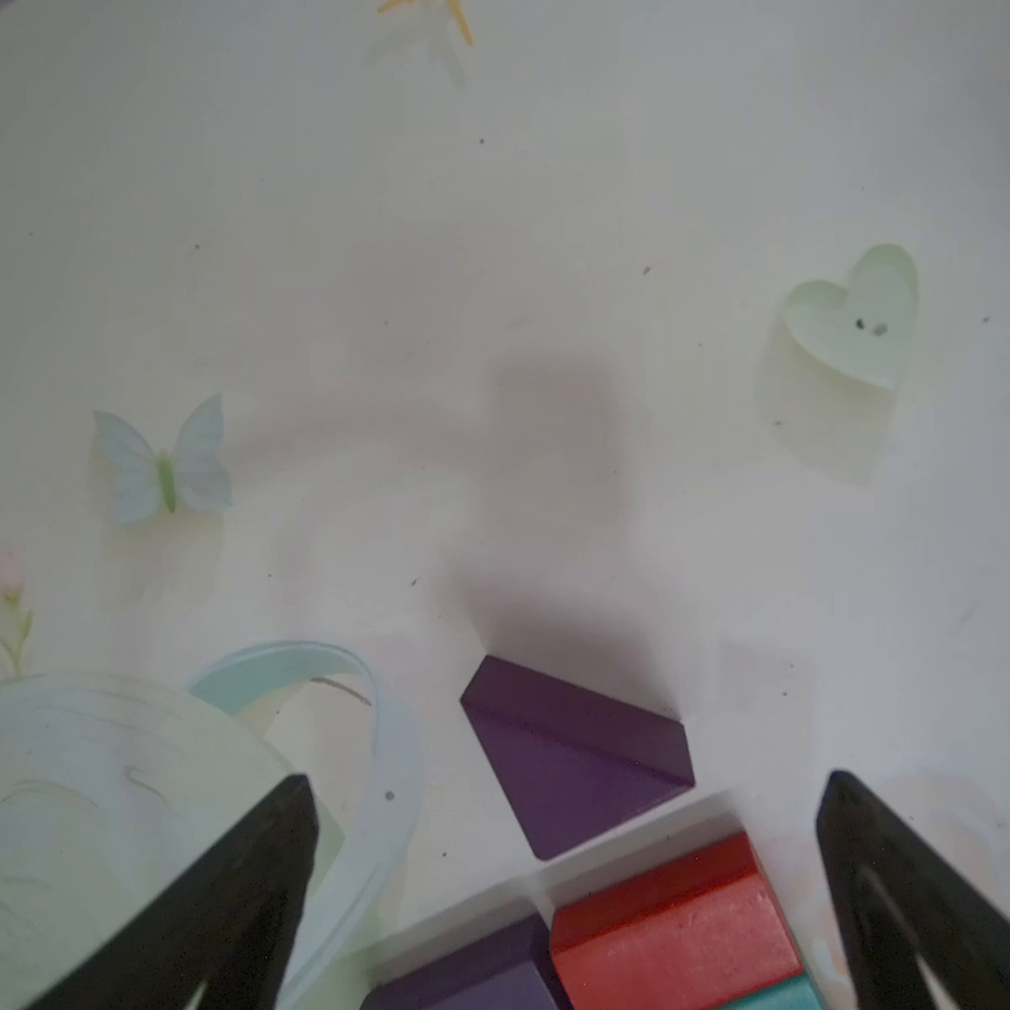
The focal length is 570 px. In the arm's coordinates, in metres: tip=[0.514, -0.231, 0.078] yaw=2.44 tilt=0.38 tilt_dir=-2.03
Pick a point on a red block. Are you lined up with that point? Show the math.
Red block: at (678, 941)
Spot straight below the gripper: (597, 652)
Error right in the image ≈ 0.023 m
Error up in the image ≈ -0.071 m
Image right, in the arm's axes = (cos(yaw), sin(yaw)) = (cos(2.44), sin(2.44)) = (-0.764, 0.645)
Image up, in the arm's axes = (-sin(yaw), cos(yaw)) = (-0.645, -0.764)
Move = error right · image right + error up · image up = 0.023 · (-0.764, 0.645) + (-0.071) · (-0.645, -0.764) = (0.028, 0.069) m
Target = tip + move = (0.514, -0.231) + (0.028, 0.069) = (0.542, -0.162) m
Length of the move = √(0.028² + 0.069²) = 0.074 m
Lined up (within 0.02 m)? 0.074 ≥ 0.02, so no
